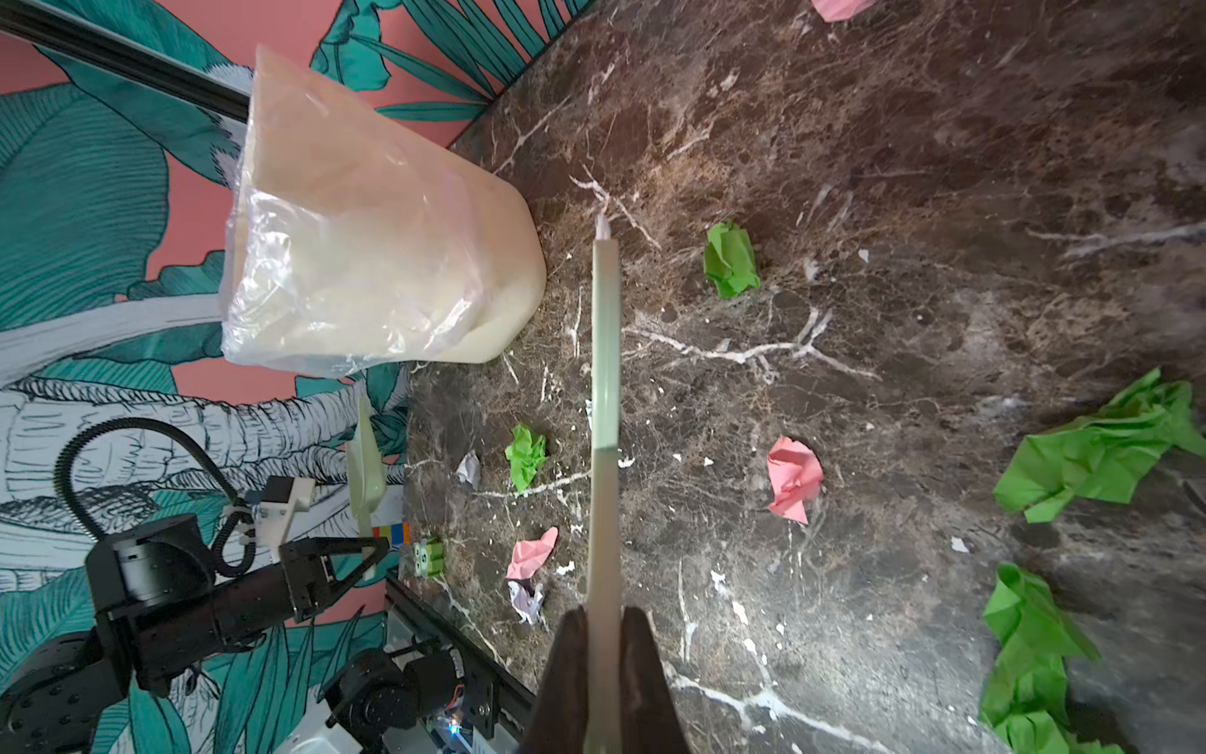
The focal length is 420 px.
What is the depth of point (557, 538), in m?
0.450
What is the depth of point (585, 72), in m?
0.462
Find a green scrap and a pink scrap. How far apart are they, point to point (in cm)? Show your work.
Green scrap: pixel (730, 249), depth ≈ 29.0 cm
Pink scrap: pixel (793, 467), depth ≈ 26.6 cm
Gap in the image plane ≈ 13.9 cm
Depth gap = 29.0 - 26.6 = 2.4 cm
Distance = sqrt(gap in the image plane^2 + depth gap^2) = sqrt(13.9^2 + 2.4^2) = 14.1 cm
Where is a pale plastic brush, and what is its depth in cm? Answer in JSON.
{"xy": [605, 585], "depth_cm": 8.8}
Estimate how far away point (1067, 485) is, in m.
0.177
